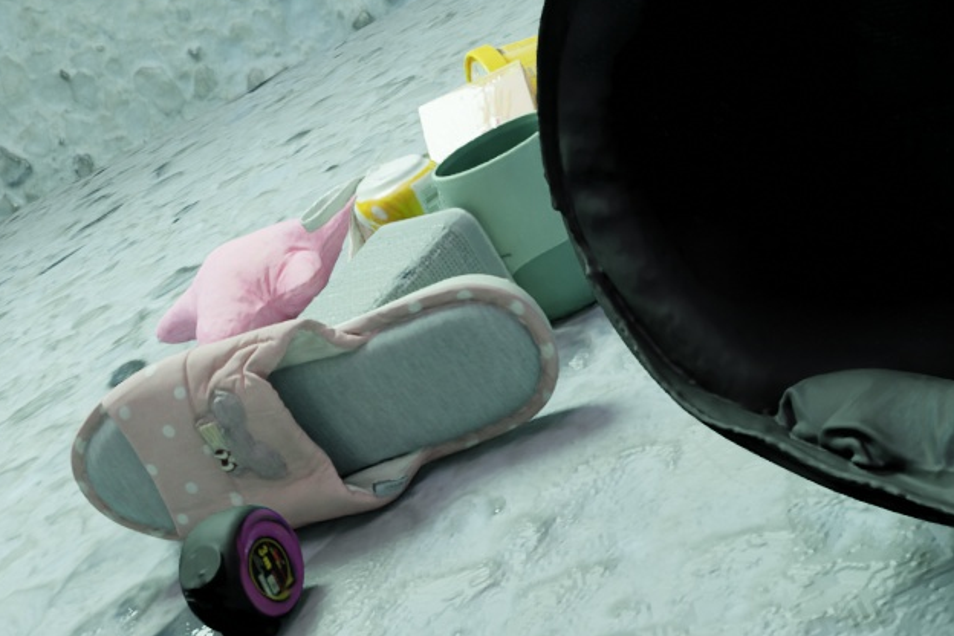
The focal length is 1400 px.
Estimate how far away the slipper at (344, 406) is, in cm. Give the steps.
Edges: (74, 479), (557, 353)
Physical size across the line of sight: about 25.3 cm
Size in the image = sqrt((557 - 74)^2 + (479 - 353)^2) = 499 px
Depth = focal length * physical size / size in the image = 1400 * 25.3 / 499 = 71.0 cm
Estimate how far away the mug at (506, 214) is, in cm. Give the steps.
Edges: (495, 127), (558, 320)
Physical size across the line of sight: about 12.2 cm
Size in the image = sqrt((558 - 495)^2 + (320 - 127)^2) = 203 px
Depth = focal length * physical size / size in the image = 1400 * 12.2 / 203 = 84.1 cm
